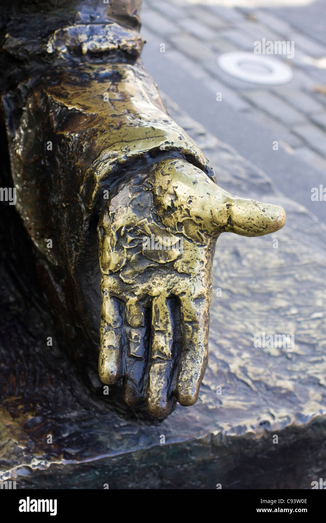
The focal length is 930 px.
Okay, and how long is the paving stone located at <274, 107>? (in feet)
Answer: approximately 0.6 feet
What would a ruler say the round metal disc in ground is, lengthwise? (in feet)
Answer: approximately 0.7 feet
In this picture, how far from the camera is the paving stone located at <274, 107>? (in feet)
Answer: approximately 8.2 feet
